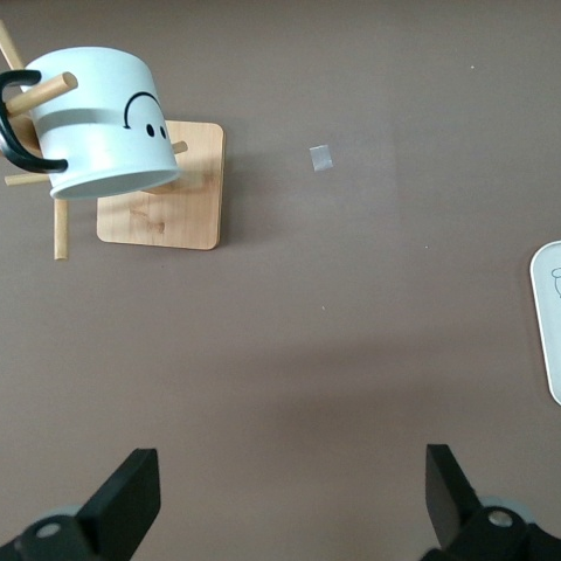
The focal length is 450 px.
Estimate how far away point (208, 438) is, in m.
0.617
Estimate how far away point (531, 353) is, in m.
0.581
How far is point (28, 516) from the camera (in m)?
0.642
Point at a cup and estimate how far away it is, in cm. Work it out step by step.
Position in the image: (103, 137)
Endpoints: (0, 149), (158, 103)
Size in the image = sqrt((158 - 0)^2 + (149 - 103)^2) = 165 px
Actual size: about 10.7 cm
Depth = focal length * actual size / size in the image = 450 * 10.7 / 165 = 29.2 cm
